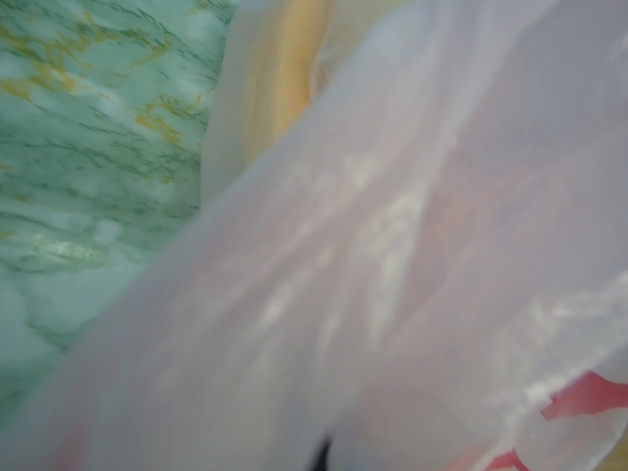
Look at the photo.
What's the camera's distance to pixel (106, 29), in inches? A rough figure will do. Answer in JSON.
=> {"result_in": 4}
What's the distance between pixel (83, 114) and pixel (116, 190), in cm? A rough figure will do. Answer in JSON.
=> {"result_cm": 3}
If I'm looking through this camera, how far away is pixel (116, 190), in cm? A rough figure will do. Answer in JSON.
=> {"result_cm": 11}
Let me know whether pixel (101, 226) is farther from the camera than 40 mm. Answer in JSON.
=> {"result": true}
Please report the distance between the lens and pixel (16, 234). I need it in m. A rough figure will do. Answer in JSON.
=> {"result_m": 0.09}
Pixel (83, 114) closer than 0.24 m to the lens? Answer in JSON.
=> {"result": true}
